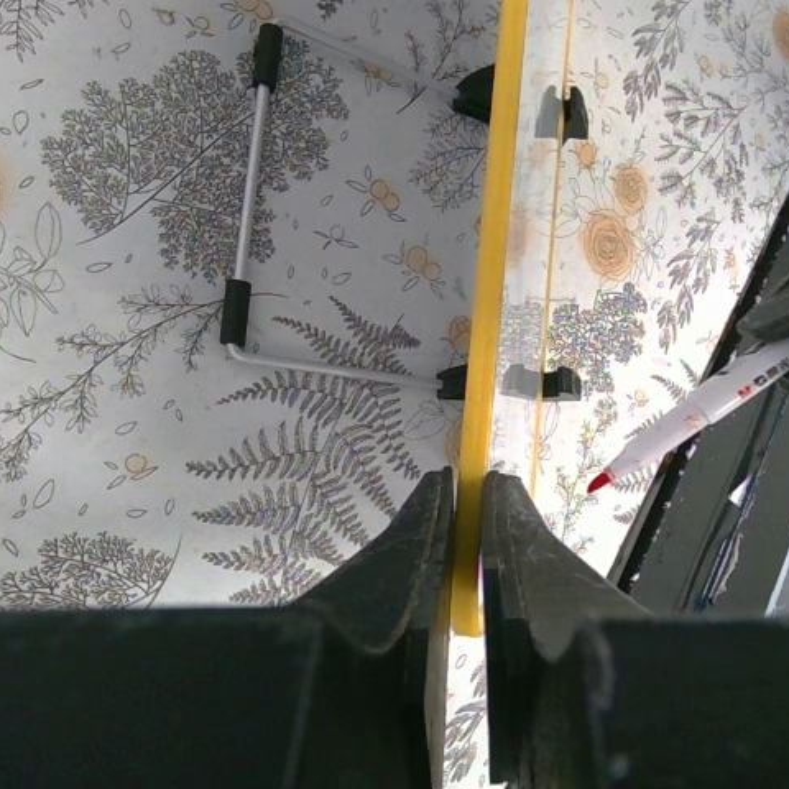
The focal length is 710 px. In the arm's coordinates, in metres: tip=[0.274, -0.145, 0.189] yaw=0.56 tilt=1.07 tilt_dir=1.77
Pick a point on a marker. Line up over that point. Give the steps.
Marker: pixel (761, 365)
Where the gripper would land: (256, 478)
Gap right in the picture: about 0.071 m
Gap up in the picture: about 0.030 m
Picture right, in the arm's axes = (cos(yaw), sin(yaw)) = (cos(0.56), sin(0.56)) = (0.847, 0.531)
Picture up, in the arm's axes = (-sin(yaw), cos(yaw)) = (-0.531, 0.847)
Move = gap right * picture right + gap up * picture up = 0.071 * (0.847, 0.531) + 0.030 * (-0.531, 0.847) = (0.044, 0.063) m
Goal = tip + move = (0.274, -0.145) + (0.044, 0.063) = (0.318, -0.082) m
Distance to move = sqrt(0.044^2 + 0.063^2) = 0.077 m
Lined up to begin with (within 0.02 m)? 0.077 >= 0.02, so no
